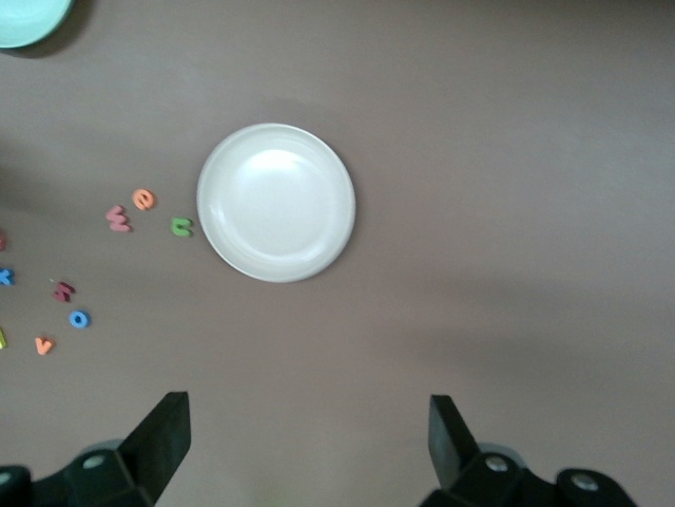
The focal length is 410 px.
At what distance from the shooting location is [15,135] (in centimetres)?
53.9

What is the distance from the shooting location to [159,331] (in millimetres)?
585

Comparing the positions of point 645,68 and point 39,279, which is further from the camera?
point 39,279

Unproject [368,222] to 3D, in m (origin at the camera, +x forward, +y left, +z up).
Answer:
(0.540, -0.037, 0.043)

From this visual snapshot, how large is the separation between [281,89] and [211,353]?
0.375m

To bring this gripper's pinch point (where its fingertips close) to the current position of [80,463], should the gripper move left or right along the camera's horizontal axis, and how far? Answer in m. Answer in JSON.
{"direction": "left", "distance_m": 0.056}

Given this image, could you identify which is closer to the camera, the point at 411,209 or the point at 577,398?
the point at 411,209

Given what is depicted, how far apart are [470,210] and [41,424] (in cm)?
71.5

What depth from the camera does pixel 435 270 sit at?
54.8 centimetres

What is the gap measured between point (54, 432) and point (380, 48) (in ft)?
2.410

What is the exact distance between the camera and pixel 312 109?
515 mm

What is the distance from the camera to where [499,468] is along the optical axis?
10.2 centimetres

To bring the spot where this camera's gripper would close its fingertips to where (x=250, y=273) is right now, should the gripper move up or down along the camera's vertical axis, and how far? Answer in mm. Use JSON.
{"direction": "up", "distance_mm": 36}

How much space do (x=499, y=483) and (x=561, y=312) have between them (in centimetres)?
52.4

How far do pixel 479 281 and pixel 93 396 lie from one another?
59.2 centimetres

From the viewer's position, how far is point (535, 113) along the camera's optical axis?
50.4 centimetres

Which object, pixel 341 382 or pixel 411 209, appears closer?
pixel 411 209

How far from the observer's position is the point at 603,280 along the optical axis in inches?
21.23

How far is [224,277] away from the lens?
22.22 inches

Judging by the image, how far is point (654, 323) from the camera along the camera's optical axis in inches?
21.55

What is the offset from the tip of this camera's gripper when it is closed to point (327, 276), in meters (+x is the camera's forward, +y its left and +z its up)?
(0.393, 0.006, 0.031)

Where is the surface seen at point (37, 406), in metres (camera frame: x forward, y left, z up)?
(0.620, 0.464, -0.231)

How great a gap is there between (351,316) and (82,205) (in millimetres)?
398

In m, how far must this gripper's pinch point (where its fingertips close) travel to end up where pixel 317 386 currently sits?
0.445

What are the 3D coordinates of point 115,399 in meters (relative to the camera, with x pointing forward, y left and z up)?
(0.611, 0.339, -0.218)
